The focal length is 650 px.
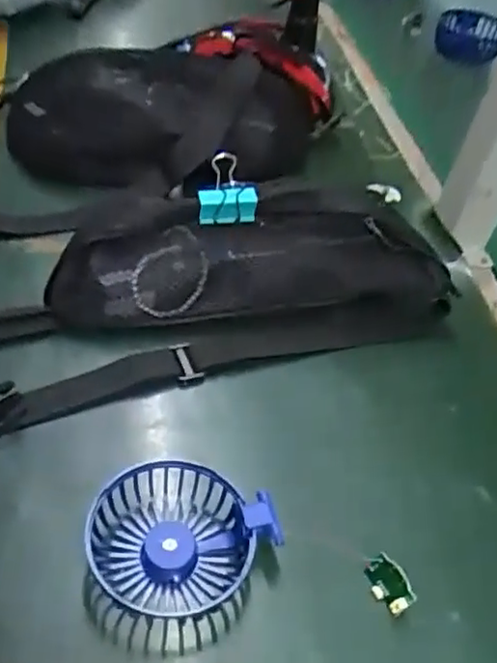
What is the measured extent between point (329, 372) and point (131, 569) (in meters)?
0.193

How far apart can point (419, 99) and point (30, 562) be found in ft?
2.572

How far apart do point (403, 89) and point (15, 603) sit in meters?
0.837

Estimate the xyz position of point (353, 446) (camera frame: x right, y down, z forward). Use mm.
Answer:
(66, 73, 410)

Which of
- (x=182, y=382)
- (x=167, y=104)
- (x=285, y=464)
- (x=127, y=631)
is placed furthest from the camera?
(x=167, y=104)

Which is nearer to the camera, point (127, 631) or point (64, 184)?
point (127, 631)

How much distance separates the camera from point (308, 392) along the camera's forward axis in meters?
0.440

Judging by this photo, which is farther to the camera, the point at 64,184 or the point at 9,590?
the point at 64,184

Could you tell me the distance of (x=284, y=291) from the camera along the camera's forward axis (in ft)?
1.544

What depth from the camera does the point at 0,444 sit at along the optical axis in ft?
1.270

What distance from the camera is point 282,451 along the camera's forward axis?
1.329ft

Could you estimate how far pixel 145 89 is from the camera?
1.875 feet

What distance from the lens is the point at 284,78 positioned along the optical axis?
2.178 ft

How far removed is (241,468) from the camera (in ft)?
1.299

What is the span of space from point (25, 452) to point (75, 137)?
0.332m

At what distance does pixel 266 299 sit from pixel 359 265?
7.1 cm

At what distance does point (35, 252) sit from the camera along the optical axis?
513mm

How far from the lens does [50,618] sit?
34.3cm

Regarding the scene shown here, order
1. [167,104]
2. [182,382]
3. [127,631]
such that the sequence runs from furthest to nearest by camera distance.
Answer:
[167,104] → [182,382] → [127,631]

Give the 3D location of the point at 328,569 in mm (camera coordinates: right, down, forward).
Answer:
(45, 135, 360)

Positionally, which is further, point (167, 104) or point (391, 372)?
point (167, 104)

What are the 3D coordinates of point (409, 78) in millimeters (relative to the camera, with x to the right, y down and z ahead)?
(217, -342, 937)

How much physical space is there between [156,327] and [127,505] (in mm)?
140
